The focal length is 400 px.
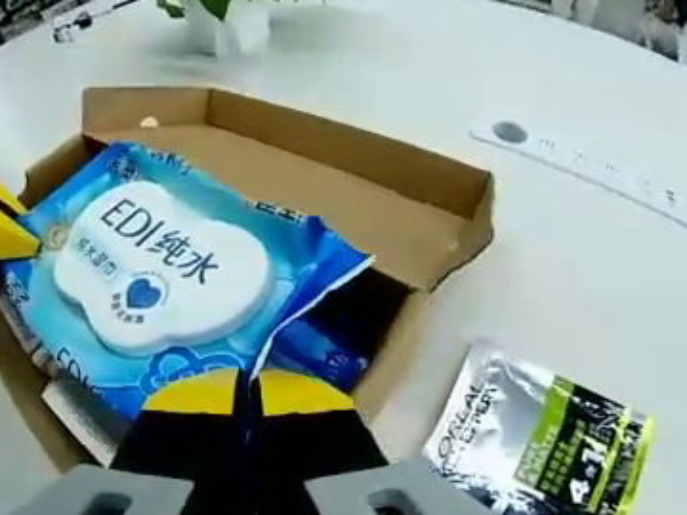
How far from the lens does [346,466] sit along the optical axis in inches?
2.82

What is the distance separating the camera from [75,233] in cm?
16.0

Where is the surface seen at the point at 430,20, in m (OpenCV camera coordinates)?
(0.185, -0.425, 0.644)

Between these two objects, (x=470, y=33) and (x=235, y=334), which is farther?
(x=470, y=33)

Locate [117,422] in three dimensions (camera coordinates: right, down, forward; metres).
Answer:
(-0.098, 0.082, 0.154)

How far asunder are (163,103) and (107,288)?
26.2cm

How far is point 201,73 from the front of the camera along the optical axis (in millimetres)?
525

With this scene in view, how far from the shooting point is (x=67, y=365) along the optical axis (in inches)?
5.01

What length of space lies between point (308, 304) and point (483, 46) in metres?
0.600

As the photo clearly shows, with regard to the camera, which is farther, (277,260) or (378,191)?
(378,191)

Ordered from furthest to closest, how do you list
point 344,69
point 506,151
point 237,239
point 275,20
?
point 275,20 → point 344,69 → point 506,151 → point 237,239

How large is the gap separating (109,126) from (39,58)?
2.632 ft

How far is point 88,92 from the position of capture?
260mm

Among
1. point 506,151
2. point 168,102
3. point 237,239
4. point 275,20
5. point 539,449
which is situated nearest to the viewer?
point 237,239

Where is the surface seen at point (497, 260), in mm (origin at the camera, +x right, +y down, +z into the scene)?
(120, 6, 297)

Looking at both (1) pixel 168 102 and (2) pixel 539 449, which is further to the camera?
(1) pixel 168 102

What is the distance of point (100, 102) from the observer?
0.273 metres

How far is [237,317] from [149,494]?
8.5 centimetres

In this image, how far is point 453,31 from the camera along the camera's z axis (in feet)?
1.988

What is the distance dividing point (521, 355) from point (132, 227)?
9.60 inches

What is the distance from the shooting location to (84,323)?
0.137 m

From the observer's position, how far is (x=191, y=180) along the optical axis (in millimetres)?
176

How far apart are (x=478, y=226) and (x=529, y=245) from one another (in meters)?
0.116
